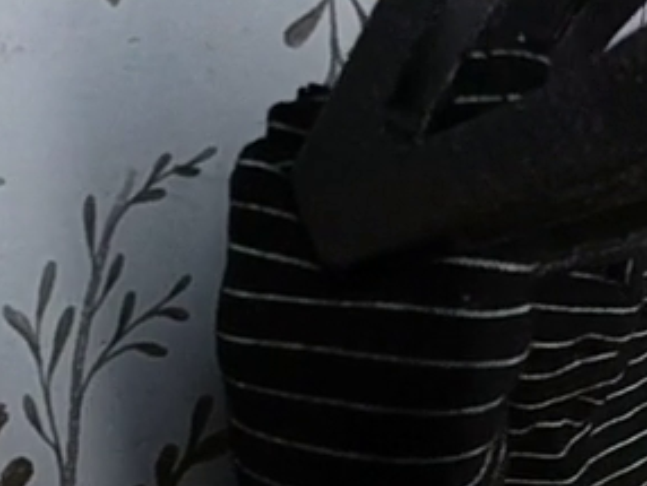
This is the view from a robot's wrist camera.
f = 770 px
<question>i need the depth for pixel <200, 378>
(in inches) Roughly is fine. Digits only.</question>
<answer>4</answer>
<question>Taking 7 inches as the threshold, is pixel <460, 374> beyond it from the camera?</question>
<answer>No</answer>
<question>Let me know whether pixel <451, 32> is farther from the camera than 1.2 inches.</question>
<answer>Yes</answer>
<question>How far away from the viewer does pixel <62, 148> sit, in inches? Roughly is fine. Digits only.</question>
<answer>3</answer>
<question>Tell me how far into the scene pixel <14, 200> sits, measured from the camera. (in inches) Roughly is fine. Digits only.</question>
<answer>3</answer>
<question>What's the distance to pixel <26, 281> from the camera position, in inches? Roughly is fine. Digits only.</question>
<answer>3</answer>
